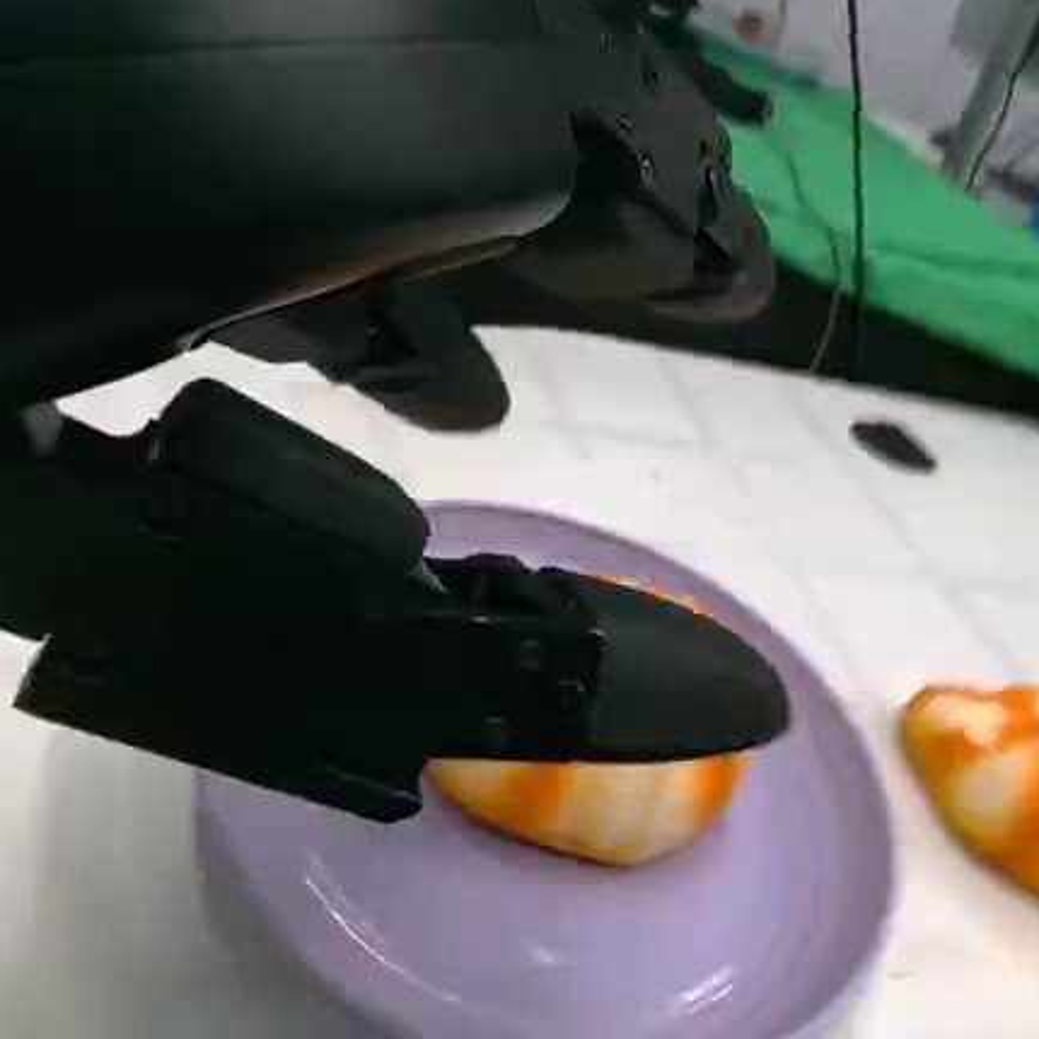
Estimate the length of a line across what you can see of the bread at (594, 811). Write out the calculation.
Actual size ≈ 7.3 cm
Endpoints: (465, 814), (729, 808)
Apparent size = sqrt((729 - 465)^2 + (814 - 808)^2) = 264 px
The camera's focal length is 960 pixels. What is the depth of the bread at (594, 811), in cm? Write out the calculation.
Depth = focal length * actual size / apparent size = 960 * 7.3 / 264 = 26.5 cm
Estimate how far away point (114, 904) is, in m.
0.210
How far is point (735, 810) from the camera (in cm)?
28.8
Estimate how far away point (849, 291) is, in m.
0.613
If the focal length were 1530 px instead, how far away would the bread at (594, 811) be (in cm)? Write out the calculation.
Depth = focal length * actual size / apparent size = 1530 * 7.3 / 264 = 42.3 cm
